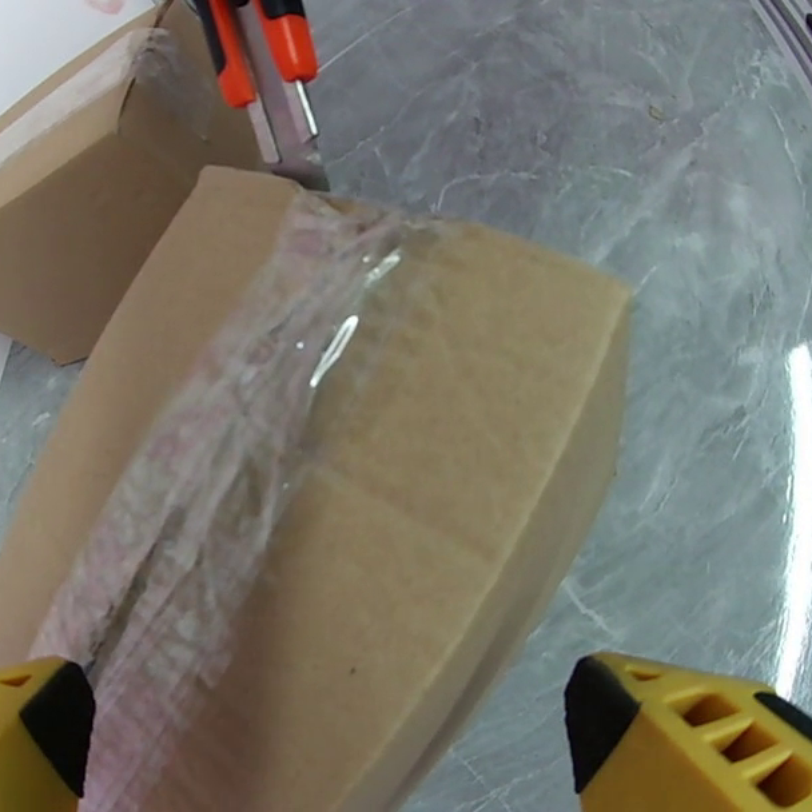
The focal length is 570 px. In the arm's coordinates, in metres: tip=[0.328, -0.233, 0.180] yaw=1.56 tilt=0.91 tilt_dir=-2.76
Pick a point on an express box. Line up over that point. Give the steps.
Express box: pixel (373, 441)
Where the gripper would land: (364, 689)
Offset right in the picture ~ 0.002 m
Offset up in the picture ~ 0.048 m
Picture right, in the arm's axes = (cos(yaw), sin(yaw)) = (cos(1.56), sin(1.56)) = (0.011, 1.000)
Picture up, in the arm's axes = (-sin(yaw), cos(yaw)) = (-1.000, 0.011)
Move = offset right * picture right + offset up * picture up = 0.002 * (0.011, 1.000) + 0.048 * (-1.000, 0.011) = (-0.048, 0.003) m
New position = tip + move = (0.328, -0.233) + (-0.048, 0.003) = (0.280, -0.230) m
Distance to move = sqrt((-0.048)**2 + 0.003**2) = 0.048 m
Lined up before moving (within 0.02 m)? 0.048 >= 0.02, so no
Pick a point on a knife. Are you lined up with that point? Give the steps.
Knife: pixel (273, 67)
Where the gripper would land: (364, 689)
Offset right in the picture ~ -0.014 m
Offset up in the picture ~ 0.152 m
Picture right, in the arm's axes = (cos(yaw), sin(yaw)) = (cos(1.56), sin(1.56)) = (0.011, 1.000)
Picture up, in the arm's axes = (-sin(yaw), cos(yaw)) = (-1.000, 0.011)
Move = offset right * picture right + offset up * picture up = -0.014 * (0.011, 1.000) + 0.152 * (-1.000, 0.011) = (-0.152, -0.012) m
New position = tip + move = (0.328, -0.233) + (-0.152, -0.012) = (0.176, -0.245) m
Distance to move = sqrt((-0.152)**2 + (-0.012)**2) = 0.152 m
Lined up (within 0.02 m)? 0.152 >= 0.02, so no
